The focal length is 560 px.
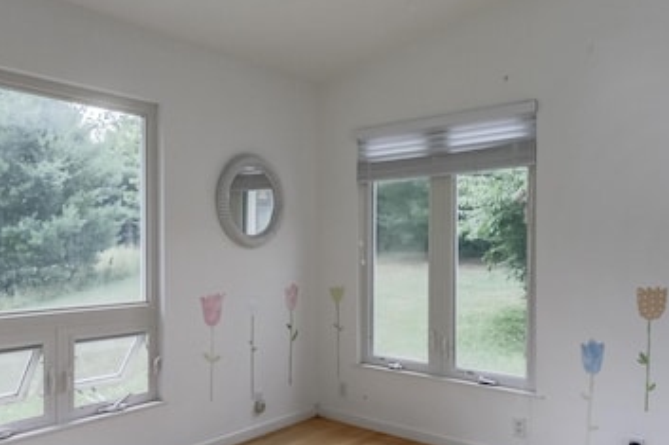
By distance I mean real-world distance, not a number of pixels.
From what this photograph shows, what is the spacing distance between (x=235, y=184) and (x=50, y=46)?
1.39m

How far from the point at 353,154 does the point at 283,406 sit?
6.27 ft

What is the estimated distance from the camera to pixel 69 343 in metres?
2.76

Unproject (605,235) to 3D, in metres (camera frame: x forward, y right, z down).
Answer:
(3.26, 1.44, 0.08)

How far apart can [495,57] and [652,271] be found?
1502 millimetres

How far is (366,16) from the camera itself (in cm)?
351

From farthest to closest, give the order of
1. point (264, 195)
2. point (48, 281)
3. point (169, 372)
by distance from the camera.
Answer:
point (264, 195), point (169, 372), point (48, 281)

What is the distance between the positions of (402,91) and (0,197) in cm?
260

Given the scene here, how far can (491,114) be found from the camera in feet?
11.7

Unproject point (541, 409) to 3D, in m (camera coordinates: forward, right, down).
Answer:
(3.39, 1.18, 1.10)

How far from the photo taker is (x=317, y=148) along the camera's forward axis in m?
4.38

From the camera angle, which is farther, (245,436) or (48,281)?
(245,436)

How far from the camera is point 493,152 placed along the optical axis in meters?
3.60

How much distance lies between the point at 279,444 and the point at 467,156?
223cm

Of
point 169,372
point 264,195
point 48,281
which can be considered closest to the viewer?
point 48,281

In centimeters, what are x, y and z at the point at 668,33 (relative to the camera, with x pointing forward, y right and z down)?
(316, 166, -94)

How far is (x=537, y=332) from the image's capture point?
11.3 feet

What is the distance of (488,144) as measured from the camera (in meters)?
3.63

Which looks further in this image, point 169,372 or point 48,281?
point 169,372

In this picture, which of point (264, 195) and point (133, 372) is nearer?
point (133, 372)

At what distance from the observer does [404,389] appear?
3.90m

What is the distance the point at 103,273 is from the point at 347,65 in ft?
7.48

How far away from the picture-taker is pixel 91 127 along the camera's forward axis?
9.68 feet
